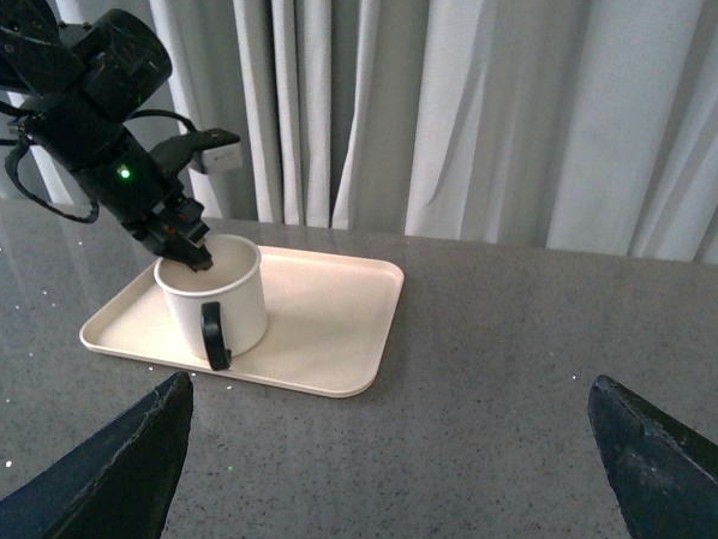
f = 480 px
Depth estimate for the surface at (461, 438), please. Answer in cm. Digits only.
38
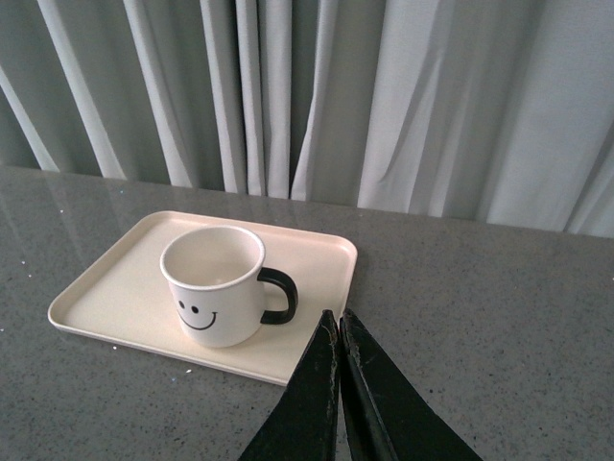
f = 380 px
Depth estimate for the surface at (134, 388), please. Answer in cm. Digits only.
34
